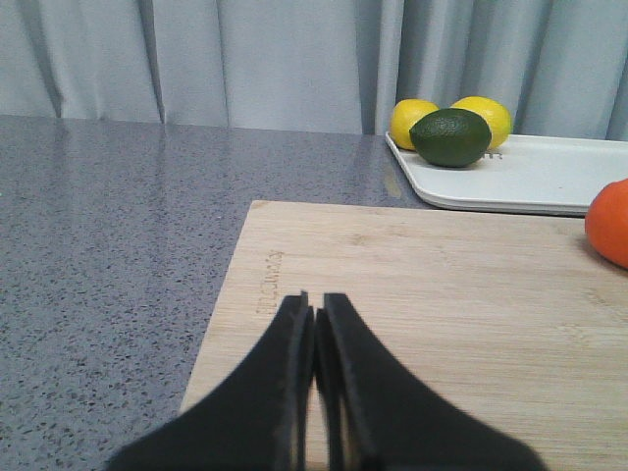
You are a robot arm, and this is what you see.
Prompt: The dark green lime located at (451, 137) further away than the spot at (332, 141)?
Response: no

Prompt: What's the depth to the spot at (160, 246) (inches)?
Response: 13 inches

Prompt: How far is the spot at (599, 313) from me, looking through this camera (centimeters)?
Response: 26 centimeters

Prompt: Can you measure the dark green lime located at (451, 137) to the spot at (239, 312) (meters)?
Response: 0.35 meters

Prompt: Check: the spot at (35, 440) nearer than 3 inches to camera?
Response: no

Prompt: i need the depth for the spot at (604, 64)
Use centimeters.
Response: 66 centimeters

